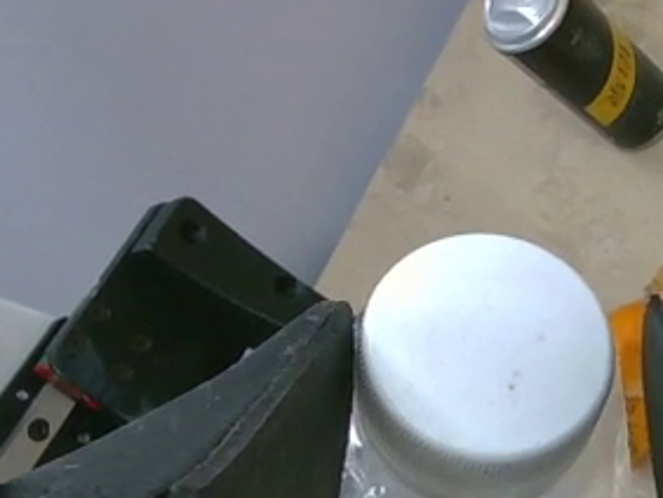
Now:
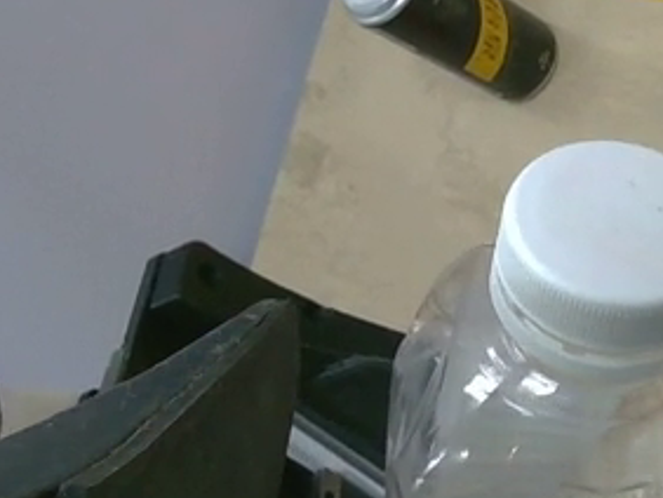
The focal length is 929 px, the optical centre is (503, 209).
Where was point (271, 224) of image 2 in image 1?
[361, 217]
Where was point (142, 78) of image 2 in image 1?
[272, 56]
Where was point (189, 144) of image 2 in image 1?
[301, 126]
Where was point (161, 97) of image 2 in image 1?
[285, 76]
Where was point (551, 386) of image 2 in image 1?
moved
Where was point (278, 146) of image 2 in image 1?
[383, 144]
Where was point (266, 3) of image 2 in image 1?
[401, 6]
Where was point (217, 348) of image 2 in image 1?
on the gripper
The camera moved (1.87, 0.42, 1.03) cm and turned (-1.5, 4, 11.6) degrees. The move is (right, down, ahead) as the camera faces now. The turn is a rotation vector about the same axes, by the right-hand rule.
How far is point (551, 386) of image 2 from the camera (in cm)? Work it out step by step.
In image 1: it moved, so can't triangulate
Depth ≈ 16.6 cm
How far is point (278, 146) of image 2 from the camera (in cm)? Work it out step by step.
In image 1: (383, 144)
Lens distortion: small
Corrected for the turn = (383, 144) rotated by (1.5, -4, -11.6) degrees = (303, 151)
Parallax in x = 303 - 278 = 25 px
Pixels from centre = 303 - 503 = -200 px
Depth = (focal length · move right - pixels from centre · move ahead) / parallax = (929 · 1.87 - (-200) · 1.03) / 25 = (1737.23 - (-206)) / 25 = 1943.23 / 25 = 77.7 cm
